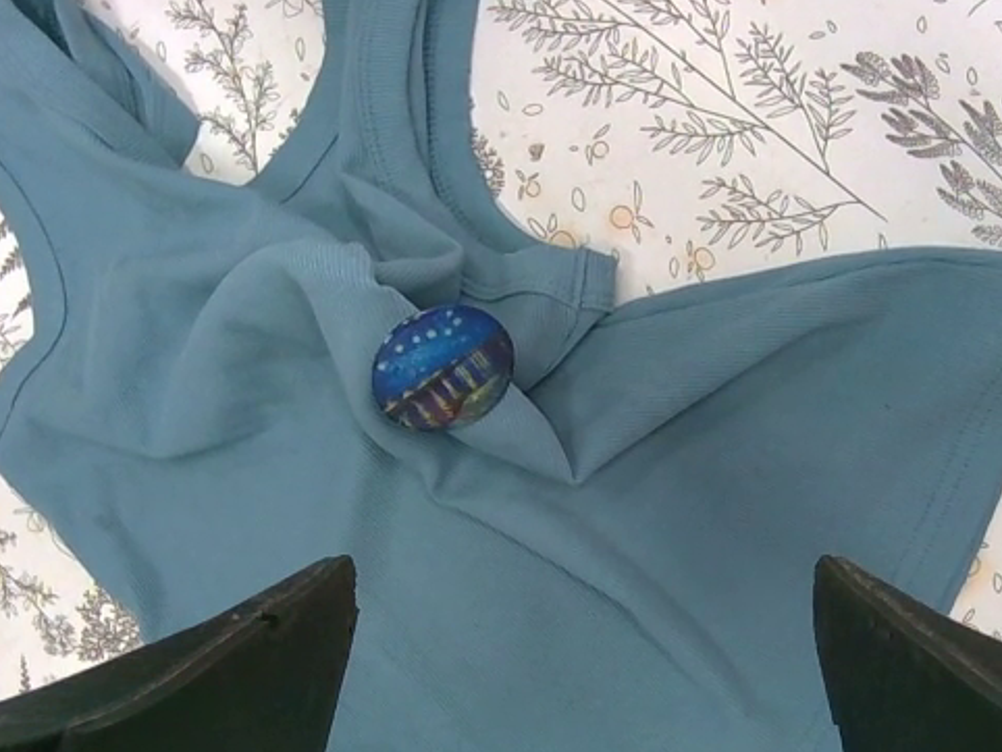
- In the wrist camera image, which vertical direction is the garment at <585, 730> from the small blue disc? Pick down or up.
[1] down
[2] up
- 1
- Is the small blue disc narrower than 2 centimeters or not?
[1] No
[2] Yes
- 1
